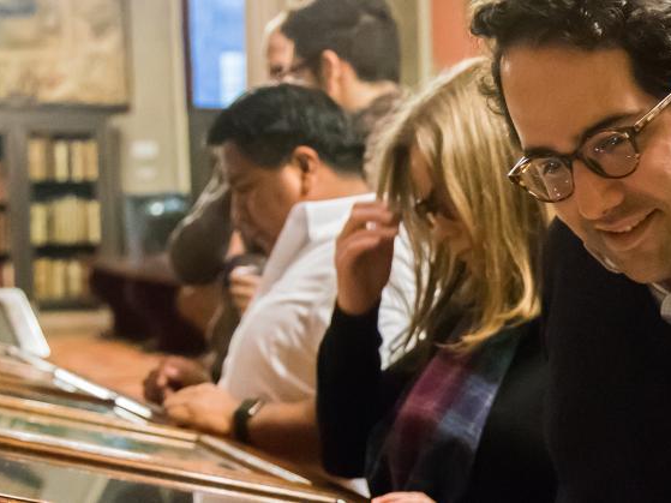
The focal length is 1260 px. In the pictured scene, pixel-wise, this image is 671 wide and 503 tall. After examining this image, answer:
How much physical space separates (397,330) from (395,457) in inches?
19.3

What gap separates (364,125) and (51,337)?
8.89m

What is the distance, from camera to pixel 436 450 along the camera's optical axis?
5.34 feet

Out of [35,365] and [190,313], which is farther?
[190,313]

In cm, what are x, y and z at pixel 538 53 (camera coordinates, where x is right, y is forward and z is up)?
(18, 115, 18)

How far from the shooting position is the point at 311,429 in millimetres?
2078

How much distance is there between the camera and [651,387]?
1.22 m

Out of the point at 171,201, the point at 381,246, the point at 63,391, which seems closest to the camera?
the point at 381,246

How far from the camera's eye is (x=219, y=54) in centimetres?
1212

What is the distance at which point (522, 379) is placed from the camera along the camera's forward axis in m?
1.66

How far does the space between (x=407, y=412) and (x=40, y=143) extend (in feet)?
33.9

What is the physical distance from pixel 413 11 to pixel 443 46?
355mm

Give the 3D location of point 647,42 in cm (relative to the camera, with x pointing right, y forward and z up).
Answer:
(28, 112, 19)

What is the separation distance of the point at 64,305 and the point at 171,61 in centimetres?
266

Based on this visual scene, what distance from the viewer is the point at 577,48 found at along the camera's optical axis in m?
1.13

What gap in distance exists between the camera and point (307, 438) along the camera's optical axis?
81.5 inches

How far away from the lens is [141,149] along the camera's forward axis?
12.3 m

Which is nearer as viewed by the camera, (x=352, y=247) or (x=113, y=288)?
(x=352, y=247)

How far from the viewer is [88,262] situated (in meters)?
11.8

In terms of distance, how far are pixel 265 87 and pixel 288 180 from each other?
21 centimetres

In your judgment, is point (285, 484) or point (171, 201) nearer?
point (285, 484)

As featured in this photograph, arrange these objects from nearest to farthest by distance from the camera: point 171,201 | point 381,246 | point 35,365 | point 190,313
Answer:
point 381,246, point 35,365, point 190,313, point 171,201

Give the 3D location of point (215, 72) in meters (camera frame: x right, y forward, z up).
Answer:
(-1.15, 12.06, 1.72)
